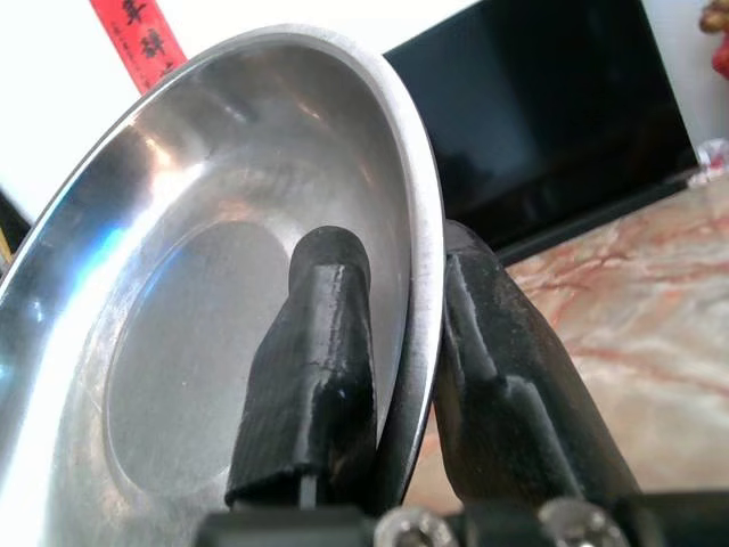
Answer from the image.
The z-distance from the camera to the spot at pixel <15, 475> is 16 cm.
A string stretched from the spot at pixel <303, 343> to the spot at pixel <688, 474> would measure 32 cm.
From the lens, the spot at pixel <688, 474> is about 28 cm away.
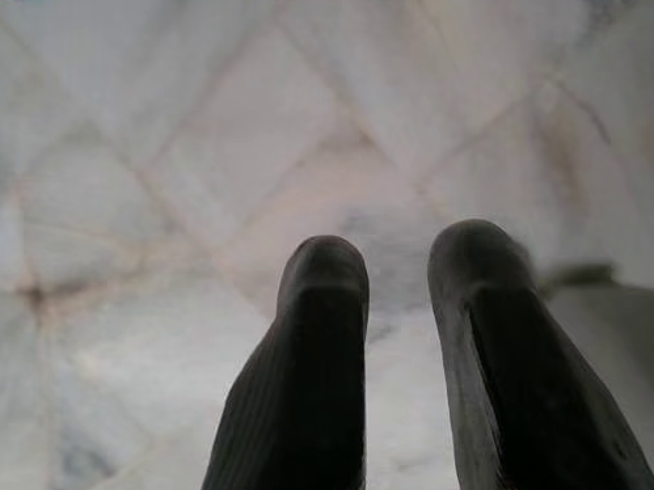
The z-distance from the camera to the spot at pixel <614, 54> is 56 cm.
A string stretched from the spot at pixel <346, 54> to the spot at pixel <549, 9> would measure 24 cm.
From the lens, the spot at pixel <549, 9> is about 57 cm away.
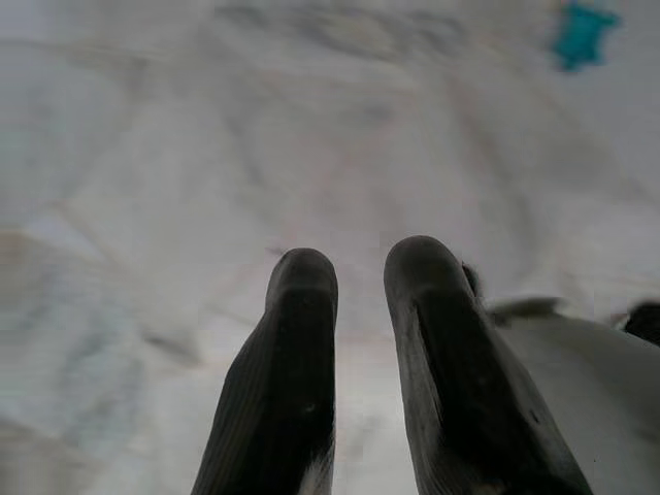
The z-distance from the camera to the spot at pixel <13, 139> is 75 cm.
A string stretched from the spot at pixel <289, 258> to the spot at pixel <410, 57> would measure 58 cm.
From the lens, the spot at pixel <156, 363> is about 68 cm away.
